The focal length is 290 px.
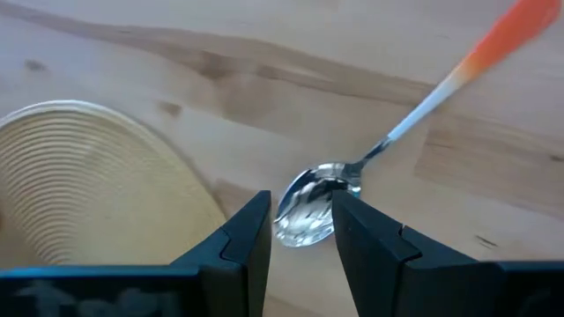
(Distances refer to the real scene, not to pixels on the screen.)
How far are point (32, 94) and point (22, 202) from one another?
0.10 m

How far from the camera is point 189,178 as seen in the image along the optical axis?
218 millimetres

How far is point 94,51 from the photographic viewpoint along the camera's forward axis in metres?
0.24

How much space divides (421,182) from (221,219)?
0.14 m

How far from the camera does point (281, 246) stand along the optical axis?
207 mm

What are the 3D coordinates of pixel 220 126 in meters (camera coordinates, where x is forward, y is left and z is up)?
(0.211, 0.044, 0.022)

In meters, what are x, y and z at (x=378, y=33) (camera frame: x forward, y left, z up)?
(0.176, -0.060, 0.076)

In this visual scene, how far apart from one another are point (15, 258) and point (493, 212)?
41.2 cm

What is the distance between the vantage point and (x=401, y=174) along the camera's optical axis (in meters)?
0.18

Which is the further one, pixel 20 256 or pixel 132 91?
pixel 20 256

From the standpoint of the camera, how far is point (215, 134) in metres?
0.21

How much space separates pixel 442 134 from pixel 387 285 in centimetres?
13.5

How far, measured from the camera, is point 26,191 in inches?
10.64

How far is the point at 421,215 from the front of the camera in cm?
17.9

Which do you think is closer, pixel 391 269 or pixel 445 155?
pixel 391 269

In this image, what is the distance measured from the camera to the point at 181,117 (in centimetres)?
22.0

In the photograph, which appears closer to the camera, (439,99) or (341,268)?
(439,99)
